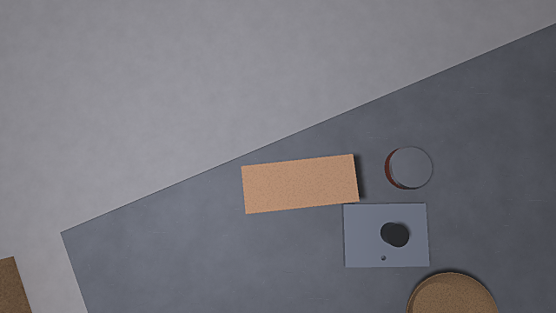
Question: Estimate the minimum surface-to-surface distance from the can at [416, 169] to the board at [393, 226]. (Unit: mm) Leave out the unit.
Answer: 27

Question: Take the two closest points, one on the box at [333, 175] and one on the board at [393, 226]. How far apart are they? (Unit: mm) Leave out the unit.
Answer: 6

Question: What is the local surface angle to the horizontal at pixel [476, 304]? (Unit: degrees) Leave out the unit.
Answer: 47

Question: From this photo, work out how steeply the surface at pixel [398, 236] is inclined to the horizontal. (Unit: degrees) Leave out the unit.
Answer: 0

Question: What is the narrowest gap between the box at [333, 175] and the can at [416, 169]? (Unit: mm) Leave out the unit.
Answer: 79

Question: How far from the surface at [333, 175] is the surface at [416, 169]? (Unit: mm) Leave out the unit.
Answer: 177

